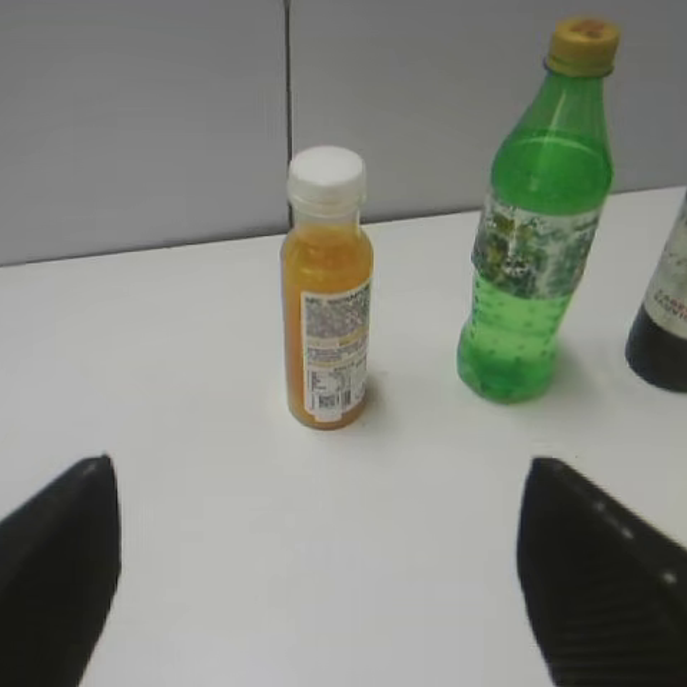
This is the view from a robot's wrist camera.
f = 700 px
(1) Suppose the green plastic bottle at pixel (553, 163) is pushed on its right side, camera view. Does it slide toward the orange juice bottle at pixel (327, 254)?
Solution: Yes
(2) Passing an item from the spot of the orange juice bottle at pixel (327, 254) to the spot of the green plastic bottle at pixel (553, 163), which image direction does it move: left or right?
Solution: Right
